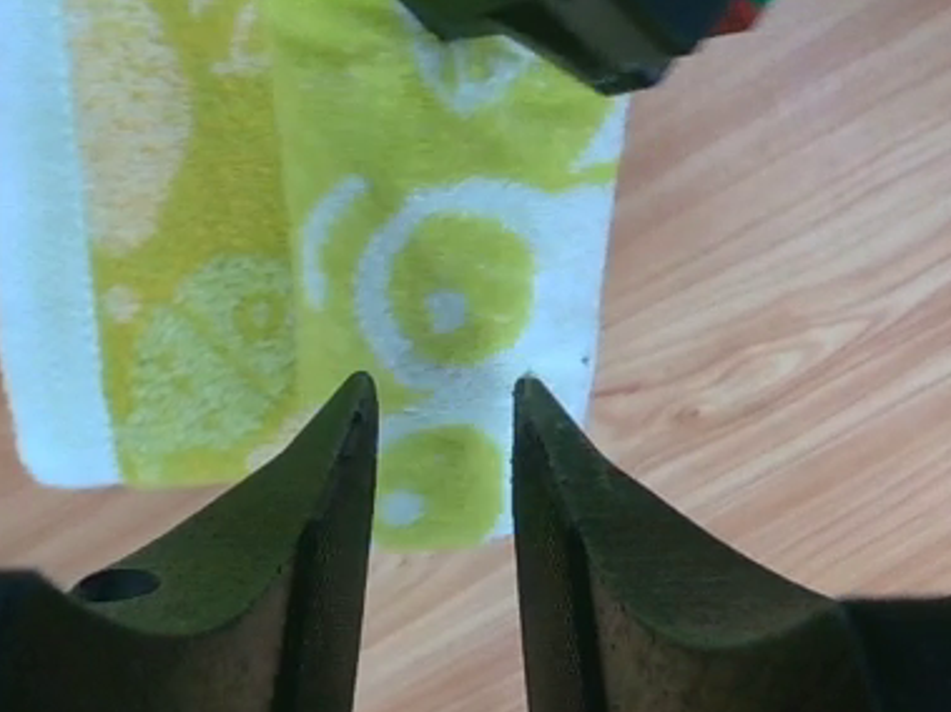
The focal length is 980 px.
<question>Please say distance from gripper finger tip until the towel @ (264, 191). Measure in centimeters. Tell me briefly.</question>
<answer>Roughly 6.1 centimetres.</answer>
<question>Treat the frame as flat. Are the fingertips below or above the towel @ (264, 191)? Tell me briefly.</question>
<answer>The fingertips appear below the towel @ (264, 191) in the frame.</answer>
